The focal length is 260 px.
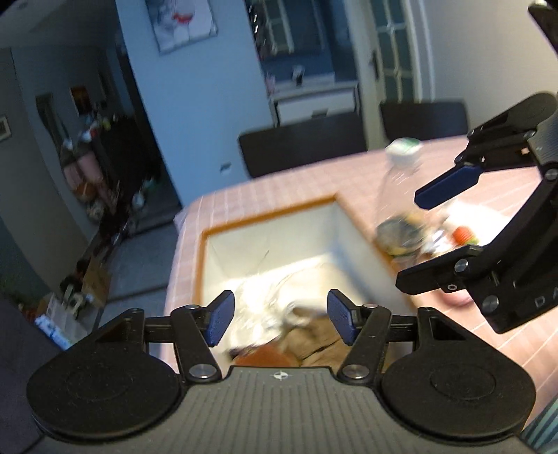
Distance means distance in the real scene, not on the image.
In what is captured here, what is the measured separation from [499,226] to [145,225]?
2.580 meters

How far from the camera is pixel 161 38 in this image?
1.290 metres

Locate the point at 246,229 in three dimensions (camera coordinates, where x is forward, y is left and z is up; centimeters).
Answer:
(38.6, 5.8, 0.7)

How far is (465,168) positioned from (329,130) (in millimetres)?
703

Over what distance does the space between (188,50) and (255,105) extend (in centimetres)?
67.3

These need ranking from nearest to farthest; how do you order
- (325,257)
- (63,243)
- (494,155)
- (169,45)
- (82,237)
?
(494,155)
(325,257)
(169,45)
(63,243)
(82,237)

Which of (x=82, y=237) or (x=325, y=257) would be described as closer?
(x=325, y=257)

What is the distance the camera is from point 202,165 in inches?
76.37

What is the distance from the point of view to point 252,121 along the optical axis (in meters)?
1.822

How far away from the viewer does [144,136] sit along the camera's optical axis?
3.045 meters

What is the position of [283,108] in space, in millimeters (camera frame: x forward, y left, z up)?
(1871, 14, 980)

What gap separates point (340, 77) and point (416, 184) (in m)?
2.404

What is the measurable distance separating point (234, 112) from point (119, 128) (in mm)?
1916

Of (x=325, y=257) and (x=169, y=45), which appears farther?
(x=169, y=45)

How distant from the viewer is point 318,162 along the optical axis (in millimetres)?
797

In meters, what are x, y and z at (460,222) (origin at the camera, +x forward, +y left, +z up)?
(0.436, -0.351, 0.023)

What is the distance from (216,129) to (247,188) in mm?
1332

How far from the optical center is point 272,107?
1846mm

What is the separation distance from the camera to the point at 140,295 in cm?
150.2

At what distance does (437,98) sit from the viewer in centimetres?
111.0

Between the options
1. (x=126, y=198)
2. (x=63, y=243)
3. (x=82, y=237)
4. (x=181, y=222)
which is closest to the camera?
(x=181, y=222)

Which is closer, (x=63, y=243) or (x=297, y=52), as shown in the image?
(x=63, y=243)

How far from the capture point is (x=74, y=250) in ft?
5.867
